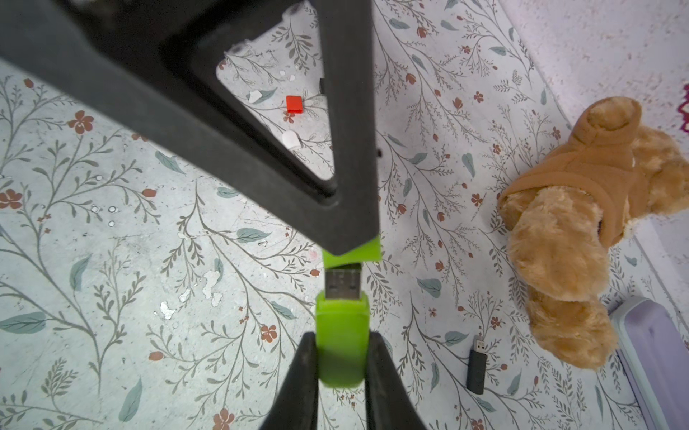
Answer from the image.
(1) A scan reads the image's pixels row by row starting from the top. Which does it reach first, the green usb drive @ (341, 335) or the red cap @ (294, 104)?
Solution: the red cap
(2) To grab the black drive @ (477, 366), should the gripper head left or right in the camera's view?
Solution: right
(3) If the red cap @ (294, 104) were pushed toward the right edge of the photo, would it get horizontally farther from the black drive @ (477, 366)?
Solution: no
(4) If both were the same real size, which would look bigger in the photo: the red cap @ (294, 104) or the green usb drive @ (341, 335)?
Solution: the green usb drive
